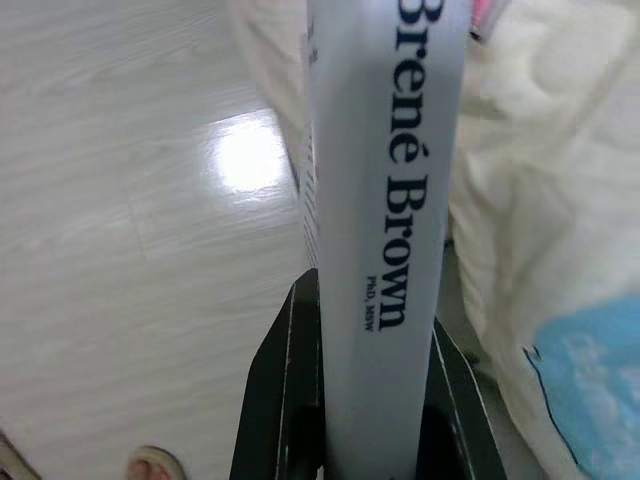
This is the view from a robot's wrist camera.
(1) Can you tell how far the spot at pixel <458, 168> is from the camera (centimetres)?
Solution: 28.9 cm from the camera.
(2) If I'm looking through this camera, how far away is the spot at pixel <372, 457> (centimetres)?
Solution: Maybe 6.1 cm.
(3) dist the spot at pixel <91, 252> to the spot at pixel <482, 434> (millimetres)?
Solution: About 713 mm apart.
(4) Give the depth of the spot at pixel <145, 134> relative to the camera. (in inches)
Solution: Maybe 25.8 in.
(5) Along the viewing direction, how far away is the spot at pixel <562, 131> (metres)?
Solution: Its depth is about 0.256 m.
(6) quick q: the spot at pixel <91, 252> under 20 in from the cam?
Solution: No.
